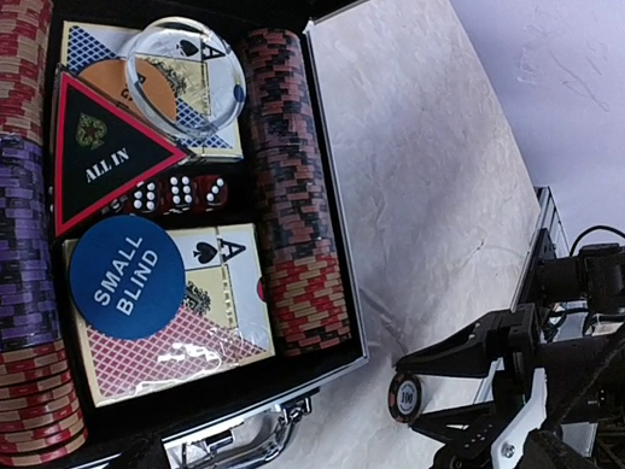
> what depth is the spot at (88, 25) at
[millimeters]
157 mm
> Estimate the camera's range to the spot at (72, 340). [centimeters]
13.8 cm
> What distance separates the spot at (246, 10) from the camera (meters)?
0.207 m
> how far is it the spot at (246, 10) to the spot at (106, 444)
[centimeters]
21.4 cm
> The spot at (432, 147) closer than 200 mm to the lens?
no
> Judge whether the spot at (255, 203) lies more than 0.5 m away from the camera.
no
